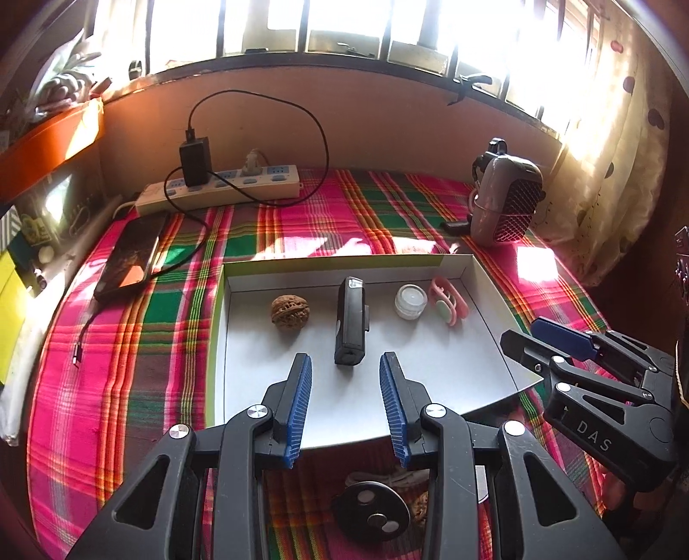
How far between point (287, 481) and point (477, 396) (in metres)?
0.155

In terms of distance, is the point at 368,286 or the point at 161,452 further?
the point at 368,286

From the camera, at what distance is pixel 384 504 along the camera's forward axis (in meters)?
0.110

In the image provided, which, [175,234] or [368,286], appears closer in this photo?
[368,286]

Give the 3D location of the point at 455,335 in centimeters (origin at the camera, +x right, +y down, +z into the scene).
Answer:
(10.0, 3.8, 22.1)

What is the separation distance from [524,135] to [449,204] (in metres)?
0.322

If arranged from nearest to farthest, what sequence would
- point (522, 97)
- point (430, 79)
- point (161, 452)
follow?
point (161, 452), point (430, 79), point (522, 97)

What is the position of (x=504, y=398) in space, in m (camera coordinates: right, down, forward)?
(0.111, 0.073, 0.149)

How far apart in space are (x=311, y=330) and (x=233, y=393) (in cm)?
7.9

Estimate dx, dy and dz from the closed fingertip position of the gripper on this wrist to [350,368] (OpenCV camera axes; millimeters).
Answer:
(5, 21, 60)

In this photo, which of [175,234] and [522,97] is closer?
[175,234]

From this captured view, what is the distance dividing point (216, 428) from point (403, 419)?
0.203ft

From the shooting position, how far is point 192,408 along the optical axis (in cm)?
15.1

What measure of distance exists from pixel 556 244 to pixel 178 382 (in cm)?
84.3

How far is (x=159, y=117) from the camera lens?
29.6 cm

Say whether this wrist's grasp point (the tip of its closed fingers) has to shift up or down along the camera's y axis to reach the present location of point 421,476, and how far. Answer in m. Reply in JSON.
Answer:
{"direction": "down", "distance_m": 0.076}

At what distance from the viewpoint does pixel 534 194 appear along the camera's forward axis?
0.276m

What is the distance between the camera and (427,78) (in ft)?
1.117

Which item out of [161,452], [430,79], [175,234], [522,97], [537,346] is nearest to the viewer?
[161,452]

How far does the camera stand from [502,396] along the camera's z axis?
18.2 centimetres

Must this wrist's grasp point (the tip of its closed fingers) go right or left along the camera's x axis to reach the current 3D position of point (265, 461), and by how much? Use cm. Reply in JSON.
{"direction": "left", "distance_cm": 2.3}

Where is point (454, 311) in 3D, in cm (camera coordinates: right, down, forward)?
(9.6, 1.6, 21.8)

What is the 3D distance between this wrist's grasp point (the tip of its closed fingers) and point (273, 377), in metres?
0.073

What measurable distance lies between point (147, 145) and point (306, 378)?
1.645 ft

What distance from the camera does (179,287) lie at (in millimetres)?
223

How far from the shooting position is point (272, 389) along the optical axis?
0.091 m

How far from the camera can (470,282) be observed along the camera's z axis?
0.255 m
